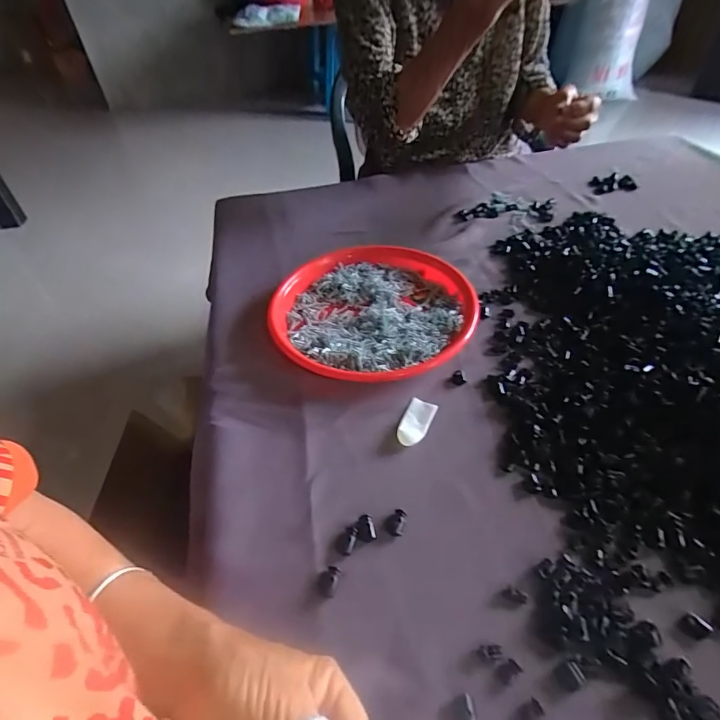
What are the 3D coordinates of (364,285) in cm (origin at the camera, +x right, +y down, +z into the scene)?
(0.5, -9.4, 56.3)

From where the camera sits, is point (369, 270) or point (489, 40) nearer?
point (369, 270)

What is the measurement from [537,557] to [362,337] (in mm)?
273

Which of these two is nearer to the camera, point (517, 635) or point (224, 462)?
point (517, 635)

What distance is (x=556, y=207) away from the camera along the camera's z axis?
2.220 ft

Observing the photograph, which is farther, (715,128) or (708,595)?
(715,128)

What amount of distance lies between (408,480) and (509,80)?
69.0 centimetres

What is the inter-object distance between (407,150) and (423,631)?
2.397 feet

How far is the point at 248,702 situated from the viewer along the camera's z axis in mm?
221

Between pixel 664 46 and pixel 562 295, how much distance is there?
2.43 meters

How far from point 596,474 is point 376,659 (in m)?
0.22

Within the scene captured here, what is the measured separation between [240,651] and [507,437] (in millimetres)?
276

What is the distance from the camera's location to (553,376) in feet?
1.46

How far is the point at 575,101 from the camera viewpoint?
0.59 meters

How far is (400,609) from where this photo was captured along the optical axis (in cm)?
31.8

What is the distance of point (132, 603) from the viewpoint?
0.26 m

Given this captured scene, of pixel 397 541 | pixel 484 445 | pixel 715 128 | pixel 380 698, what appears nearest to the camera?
pixel 380 698

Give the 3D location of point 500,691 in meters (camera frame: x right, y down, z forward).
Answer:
(0.090, 0.212, 0.281)

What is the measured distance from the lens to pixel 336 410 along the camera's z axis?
1.468ft

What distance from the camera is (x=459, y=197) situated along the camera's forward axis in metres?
0.71

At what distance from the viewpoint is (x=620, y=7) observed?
168.6 centimetres

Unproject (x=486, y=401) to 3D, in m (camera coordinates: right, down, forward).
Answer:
(0.127, 0.041, 0.442)

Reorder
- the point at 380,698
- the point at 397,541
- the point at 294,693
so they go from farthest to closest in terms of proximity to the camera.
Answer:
the point at 397,541
the point at 380,698
the point at 294,693
